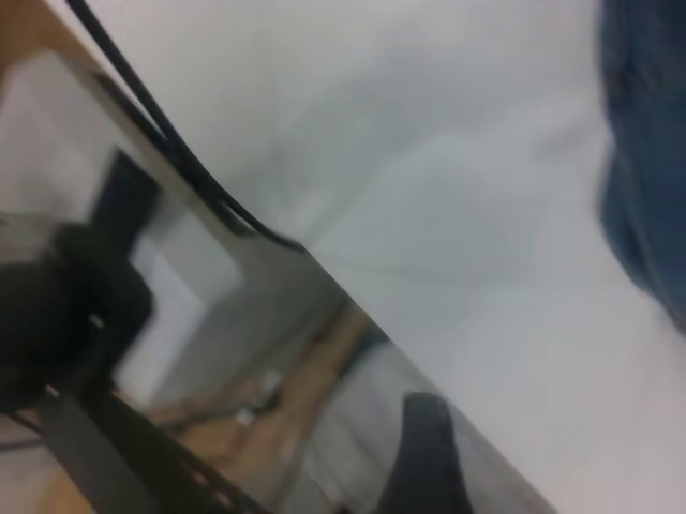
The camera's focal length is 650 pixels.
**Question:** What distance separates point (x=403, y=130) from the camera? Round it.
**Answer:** Depth: 16 in.

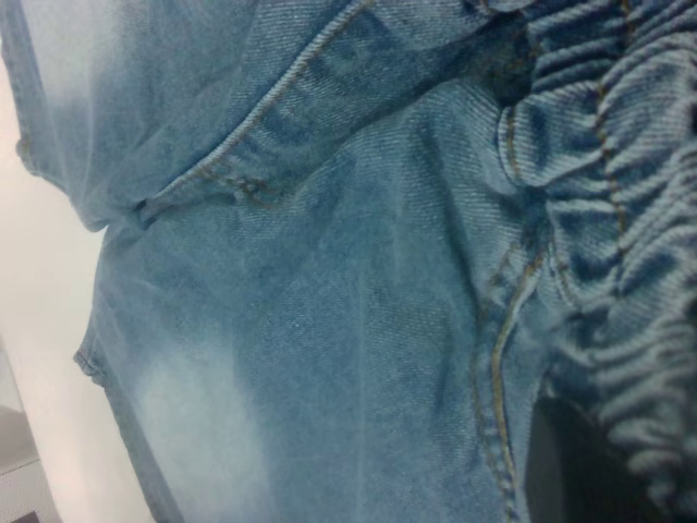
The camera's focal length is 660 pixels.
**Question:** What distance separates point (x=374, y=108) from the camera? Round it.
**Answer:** Depth: 7 in.

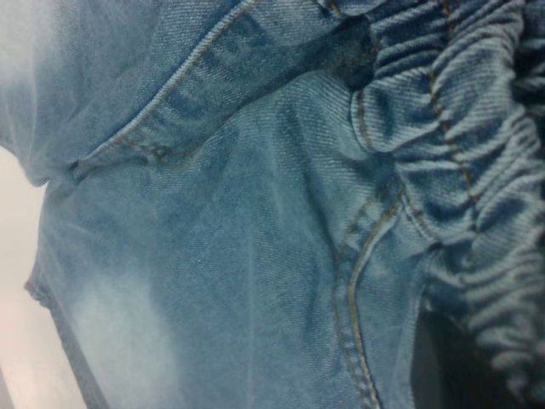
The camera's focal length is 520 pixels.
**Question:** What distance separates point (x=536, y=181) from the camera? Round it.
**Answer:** Depth: 5 in.

